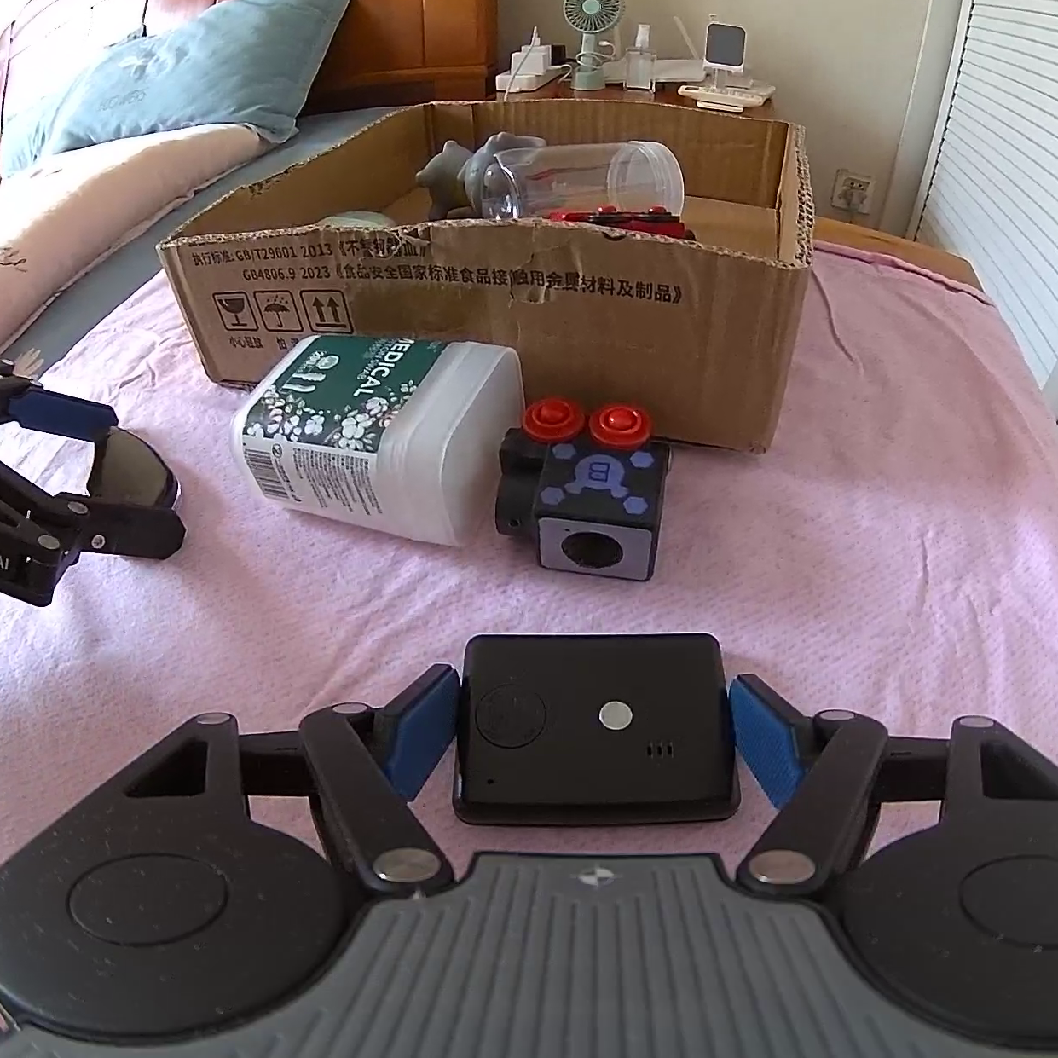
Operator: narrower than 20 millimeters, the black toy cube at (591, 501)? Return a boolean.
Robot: False
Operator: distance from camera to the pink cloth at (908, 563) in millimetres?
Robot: 197
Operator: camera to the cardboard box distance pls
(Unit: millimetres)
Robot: 186
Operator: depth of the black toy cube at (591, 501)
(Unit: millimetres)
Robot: 175
